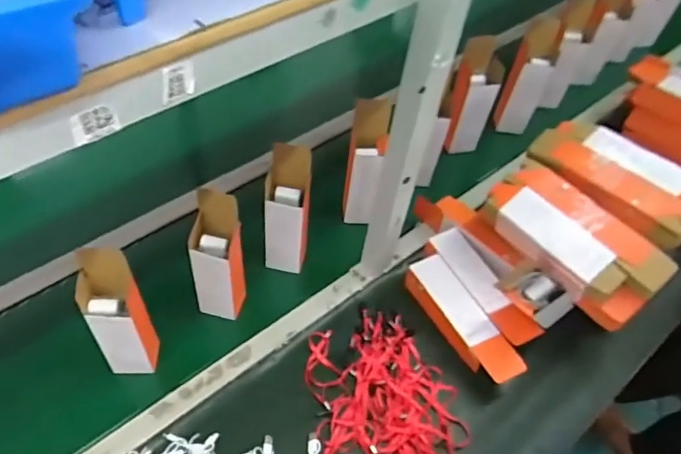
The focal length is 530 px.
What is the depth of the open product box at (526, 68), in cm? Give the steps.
Edge pixels: (553, 15), (506, 133)
Real span ≈ 27.7 cm
Span in pixels = sqrt((553 - 506)^2 + (133 - 15)^2) = 127 px
Distance = focal length * real span / span in pixels = 530 * 27.7 / 127 = 115.6 cm
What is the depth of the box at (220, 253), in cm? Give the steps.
Edge pixels: (210, 188), (220, 318)
Real span ≈ 20.3 cm
Span in pixels = sqrt((220 - 210)^2 + (318 - 188)^2) = 130 px
Distance = focal length * real span / span in pixels = 530 * 20.3 / 130 = 82.8 cm
